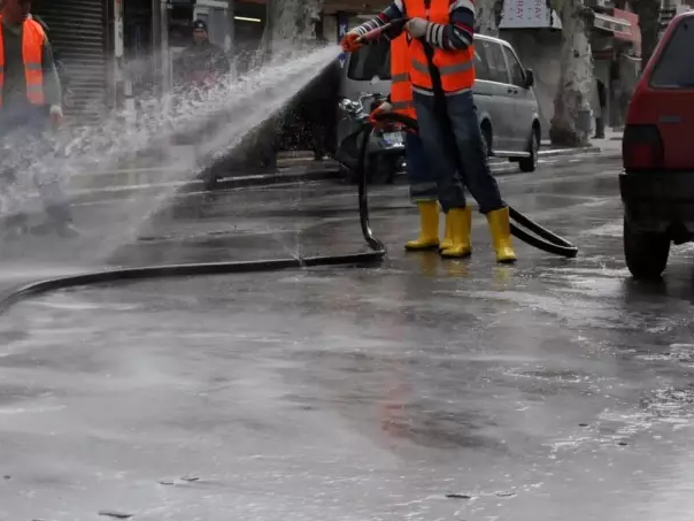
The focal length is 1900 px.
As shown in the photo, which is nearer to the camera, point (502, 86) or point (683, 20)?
point (683, 20)

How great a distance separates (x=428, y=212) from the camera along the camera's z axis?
12347 mm

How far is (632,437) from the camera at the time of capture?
5.93m

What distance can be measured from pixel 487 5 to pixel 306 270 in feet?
84.3

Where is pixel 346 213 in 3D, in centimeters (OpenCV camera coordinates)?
(-1, -42, 1708)

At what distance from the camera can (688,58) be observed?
420 inches

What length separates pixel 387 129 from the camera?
1262 cm

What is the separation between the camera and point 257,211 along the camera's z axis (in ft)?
58.2

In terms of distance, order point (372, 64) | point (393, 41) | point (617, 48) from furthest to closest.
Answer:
point (617, 48) > point (372, 64) > point (393, 41)

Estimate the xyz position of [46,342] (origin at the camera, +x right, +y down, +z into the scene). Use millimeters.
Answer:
(-1260, 342, 7964)

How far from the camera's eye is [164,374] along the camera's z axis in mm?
7066

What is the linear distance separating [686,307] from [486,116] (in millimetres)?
16414

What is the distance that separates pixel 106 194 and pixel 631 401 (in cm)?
1359

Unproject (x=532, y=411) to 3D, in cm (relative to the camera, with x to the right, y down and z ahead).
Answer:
(62, 51, 640)

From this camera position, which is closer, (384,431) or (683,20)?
(384,431)

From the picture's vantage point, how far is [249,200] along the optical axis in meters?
20.0

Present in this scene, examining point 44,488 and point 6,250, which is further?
point 6,250

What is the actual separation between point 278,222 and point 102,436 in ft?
33.0

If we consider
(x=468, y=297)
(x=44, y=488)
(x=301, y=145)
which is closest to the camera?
(x=44, y=488)

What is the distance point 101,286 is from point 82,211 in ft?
22.0

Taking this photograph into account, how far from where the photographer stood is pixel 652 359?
7.67 metres

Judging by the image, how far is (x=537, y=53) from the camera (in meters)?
58.9

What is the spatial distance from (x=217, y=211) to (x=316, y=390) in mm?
11037
